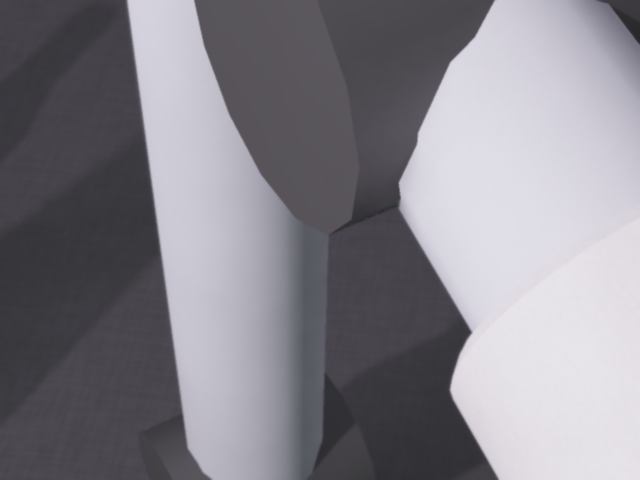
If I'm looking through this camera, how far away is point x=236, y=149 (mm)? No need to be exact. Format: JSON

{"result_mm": 330}

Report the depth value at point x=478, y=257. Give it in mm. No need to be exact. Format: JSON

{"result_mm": 210}

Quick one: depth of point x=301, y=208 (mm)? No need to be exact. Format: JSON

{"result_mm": 250}

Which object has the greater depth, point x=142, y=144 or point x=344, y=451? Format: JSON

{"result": "point x=142, y=144"}

